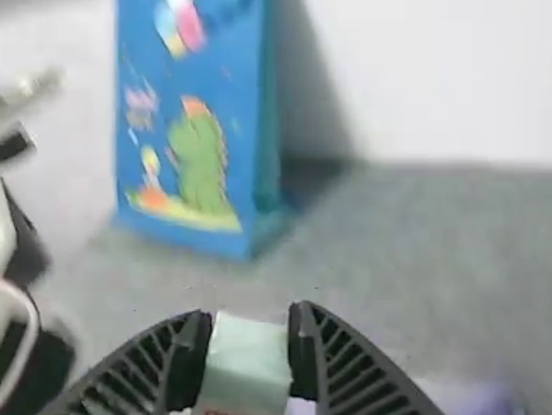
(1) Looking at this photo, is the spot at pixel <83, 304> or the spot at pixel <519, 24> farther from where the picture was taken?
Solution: The spot at pixel <83, 304> is farther.
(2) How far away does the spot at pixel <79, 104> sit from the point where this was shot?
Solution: Roughly 32.3 inches.
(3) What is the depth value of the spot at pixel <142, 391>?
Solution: 4.0 inches, roughly.
